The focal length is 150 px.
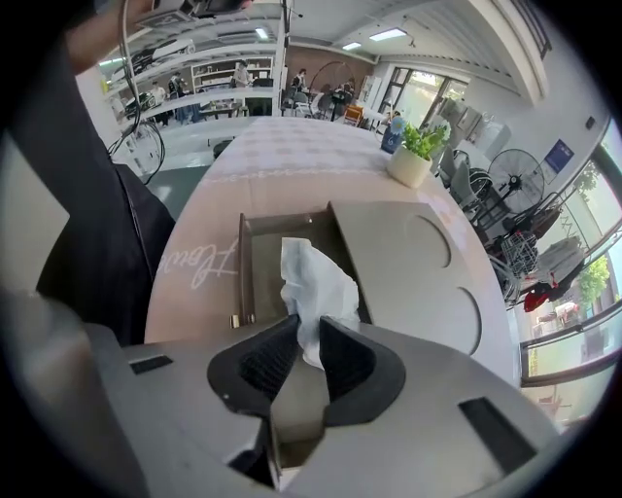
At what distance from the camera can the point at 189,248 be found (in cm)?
17.0

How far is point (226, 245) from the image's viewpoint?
0.182 m

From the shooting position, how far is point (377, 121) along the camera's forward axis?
2934 millimetres

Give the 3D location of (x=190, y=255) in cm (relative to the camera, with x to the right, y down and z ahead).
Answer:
(-16.4, 1.2, 16.7)

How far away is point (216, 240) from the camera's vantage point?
0.600ft

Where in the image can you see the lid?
(418, 264)

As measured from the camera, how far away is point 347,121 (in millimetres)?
2880

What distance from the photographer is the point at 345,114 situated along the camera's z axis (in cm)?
265.3

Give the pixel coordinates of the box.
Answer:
(255, 283)

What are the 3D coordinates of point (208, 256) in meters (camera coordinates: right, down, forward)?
(-0.137, 0.013, 0.171)

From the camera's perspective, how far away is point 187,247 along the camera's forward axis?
17.1 centimetres

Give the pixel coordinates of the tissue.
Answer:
(313,277)

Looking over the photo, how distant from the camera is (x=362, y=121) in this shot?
313.6cm
